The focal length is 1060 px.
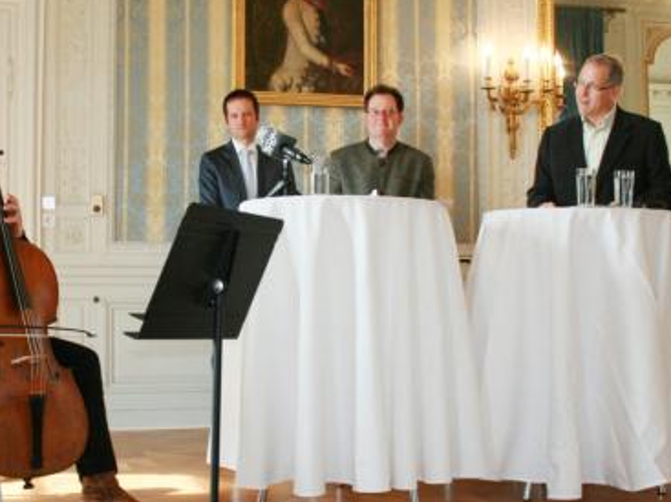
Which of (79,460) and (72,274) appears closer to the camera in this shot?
(79,460)

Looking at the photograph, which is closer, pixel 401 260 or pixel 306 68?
pixel 401 260

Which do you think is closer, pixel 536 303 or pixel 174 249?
pixel 174 249

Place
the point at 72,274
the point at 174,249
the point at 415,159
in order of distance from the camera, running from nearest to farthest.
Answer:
the point at 174,249 < the point at 415,159 < the point at 72,274

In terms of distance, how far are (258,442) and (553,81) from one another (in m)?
3.81

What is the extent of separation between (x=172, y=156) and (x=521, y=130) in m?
2.06

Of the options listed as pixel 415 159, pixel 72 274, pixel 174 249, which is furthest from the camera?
pixel 72 274

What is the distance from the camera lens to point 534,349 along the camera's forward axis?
11.6 ft

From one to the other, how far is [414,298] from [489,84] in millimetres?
3299

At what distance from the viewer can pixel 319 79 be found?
608 centimetres

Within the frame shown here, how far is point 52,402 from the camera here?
2.79 m

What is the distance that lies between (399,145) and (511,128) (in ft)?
6.08

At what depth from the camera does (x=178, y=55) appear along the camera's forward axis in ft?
19.2

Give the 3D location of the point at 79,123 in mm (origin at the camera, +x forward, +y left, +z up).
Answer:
(5722, 1389, 696)

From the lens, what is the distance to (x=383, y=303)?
325cm

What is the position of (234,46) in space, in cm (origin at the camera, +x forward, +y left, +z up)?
(593, 56, 114)

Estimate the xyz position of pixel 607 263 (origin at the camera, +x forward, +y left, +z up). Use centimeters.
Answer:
(354, -89, -4)

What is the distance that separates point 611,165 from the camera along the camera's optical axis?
14.0 ft

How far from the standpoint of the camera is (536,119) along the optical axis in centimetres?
636

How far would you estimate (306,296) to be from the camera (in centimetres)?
321

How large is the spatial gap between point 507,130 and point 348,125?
0.95 m

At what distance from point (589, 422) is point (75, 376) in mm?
1665

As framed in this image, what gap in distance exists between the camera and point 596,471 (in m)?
3.54
